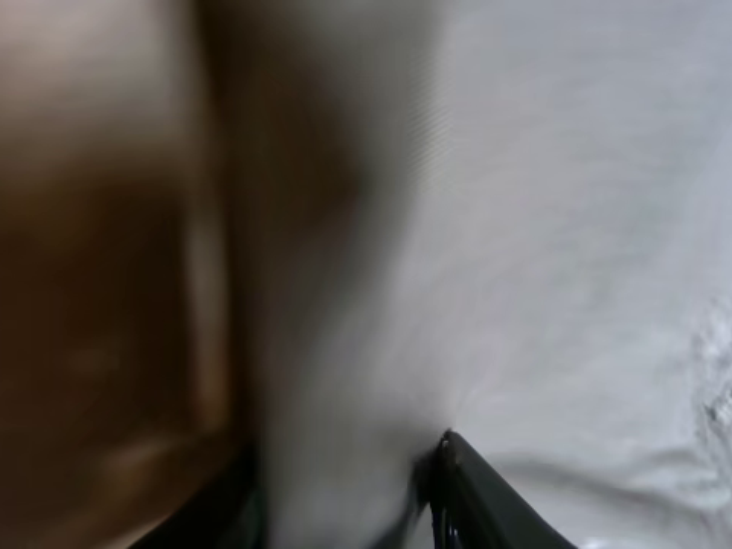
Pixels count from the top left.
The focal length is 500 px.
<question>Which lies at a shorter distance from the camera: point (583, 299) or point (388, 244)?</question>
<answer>Point (388, 244) is nearer.</answer>
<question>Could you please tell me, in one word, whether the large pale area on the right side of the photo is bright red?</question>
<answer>No</answer>
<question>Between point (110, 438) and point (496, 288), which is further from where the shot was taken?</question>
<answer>point (496, 288)</answer>
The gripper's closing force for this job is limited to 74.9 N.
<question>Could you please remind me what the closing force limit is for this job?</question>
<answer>The closing force limit for this job is 74.9 N.</answer>
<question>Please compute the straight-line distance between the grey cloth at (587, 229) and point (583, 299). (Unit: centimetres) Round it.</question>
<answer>I get 2 cm.</answer>
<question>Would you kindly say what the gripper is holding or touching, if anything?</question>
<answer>The dark tip at the bottom appears to be up against the wrinkled, pale material, though it isn't clear whether it is gripping it.</answer>
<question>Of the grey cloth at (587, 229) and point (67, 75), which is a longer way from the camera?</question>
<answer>The grey cloth at (587, 229) is further.</answer>
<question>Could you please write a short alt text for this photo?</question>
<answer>A blurry close-up of pale grey, fabric-like material beside a dark brown area, with black shapes at the bottom edge.</answer>
